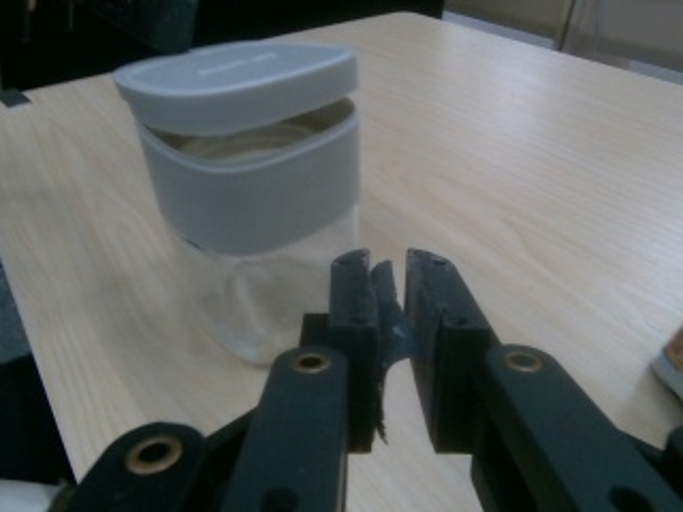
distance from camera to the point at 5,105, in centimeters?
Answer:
44.0 cm
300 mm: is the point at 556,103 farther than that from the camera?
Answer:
yes
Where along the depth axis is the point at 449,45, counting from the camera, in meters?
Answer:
0.568 m
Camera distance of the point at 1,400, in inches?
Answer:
12.7 in
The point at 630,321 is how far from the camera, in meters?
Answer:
0.231 m
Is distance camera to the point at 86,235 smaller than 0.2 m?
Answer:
no
